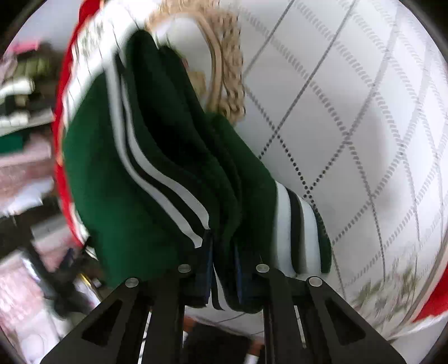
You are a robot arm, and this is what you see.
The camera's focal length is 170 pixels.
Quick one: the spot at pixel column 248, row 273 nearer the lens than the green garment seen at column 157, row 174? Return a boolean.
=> true
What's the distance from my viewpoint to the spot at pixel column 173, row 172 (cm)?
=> Somewhere near 10.5 cm.
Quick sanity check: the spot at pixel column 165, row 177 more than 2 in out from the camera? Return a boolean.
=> true
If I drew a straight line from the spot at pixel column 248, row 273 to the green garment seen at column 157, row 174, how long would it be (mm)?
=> Just about 81 mm.
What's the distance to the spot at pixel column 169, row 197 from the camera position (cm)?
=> The spot at pixel column 169, row 197 sits about 11.1 cm away.
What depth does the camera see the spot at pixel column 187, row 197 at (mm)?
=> 108 mm.
